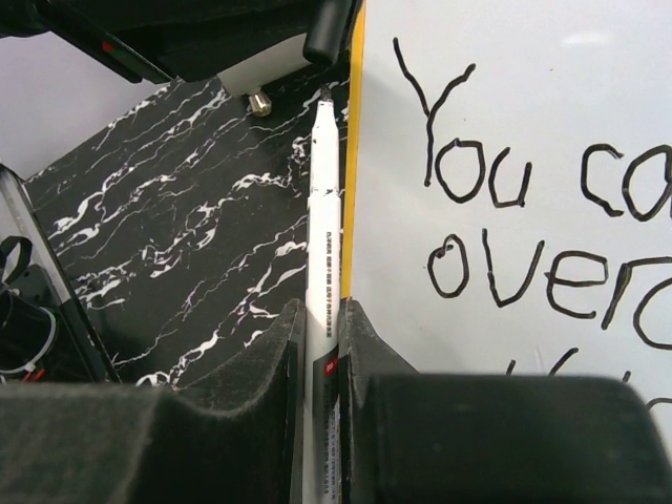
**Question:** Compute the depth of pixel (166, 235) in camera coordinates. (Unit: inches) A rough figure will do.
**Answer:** around 19 in

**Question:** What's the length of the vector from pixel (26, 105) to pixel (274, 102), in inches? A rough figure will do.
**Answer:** around 13 in

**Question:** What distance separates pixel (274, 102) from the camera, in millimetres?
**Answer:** around 547 mm

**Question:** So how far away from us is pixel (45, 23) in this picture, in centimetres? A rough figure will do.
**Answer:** around 14 cm

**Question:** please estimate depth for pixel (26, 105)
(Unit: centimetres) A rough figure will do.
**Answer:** around 59 cm

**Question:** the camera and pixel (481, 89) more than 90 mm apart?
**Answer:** yes

